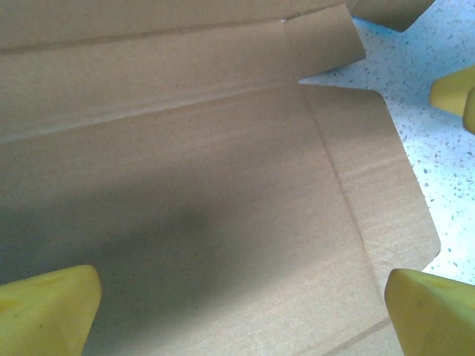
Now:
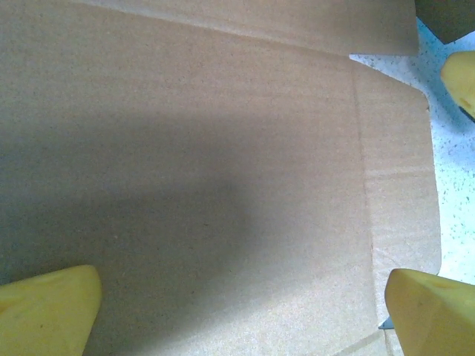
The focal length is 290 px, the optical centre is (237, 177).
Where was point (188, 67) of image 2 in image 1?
[158, 143]
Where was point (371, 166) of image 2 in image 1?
[343, 169]
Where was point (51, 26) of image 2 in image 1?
[62, 149]
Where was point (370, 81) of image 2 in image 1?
[325, 96]
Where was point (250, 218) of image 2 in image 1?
[232, 241]
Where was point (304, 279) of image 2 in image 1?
[295, 282]
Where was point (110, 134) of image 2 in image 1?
[112, 207]
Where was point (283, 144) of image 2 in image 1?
[250, 175]
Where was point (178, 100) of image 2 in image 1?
[155, 169]
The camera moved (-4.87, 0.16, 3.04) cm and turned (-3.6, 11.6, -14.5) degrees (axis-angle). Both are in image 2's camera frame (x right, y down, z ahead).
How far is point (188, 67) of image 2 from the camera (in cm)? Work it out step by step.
In image 1: (158, 143)
Lens distortion: small
Without the rotation = (158, 143) rotated by (3.6, -11.6, 14.5) degrees = (104, 93)
Disparity in x = 104 - 188 = -84 px
Pixels from centre = 104 - 237 = -133 px
Depth = (focal length · move right - pixels from centre · move ahead) / disparity = (290 · (-4.87) - (-133) · 3.04) / (-84) = (-1412.3 - (-404.32)) / (-84) = -1007.98 / (-84) = 12.0 cm
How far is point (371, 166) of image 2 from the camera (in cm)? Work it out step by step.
In image 1: (343, 169)
Lens distortion: small
Without the rotation = (343, 169) rotated by (3.6, -11.6, 14.5) degrees = (282, 170)
Disparity in x = 282 - 371 = -89 px
Pixels from centre = 282 - 237 = 45 px
Depth = (focal length · move right - pixels from centre · move ahead) / disparity = (290 · (-4.87) - 45 · 3.04) / (-89) = (-1412.3 - 136.8) / (-89) = -1549.1 / (-89) = 17.4 cm
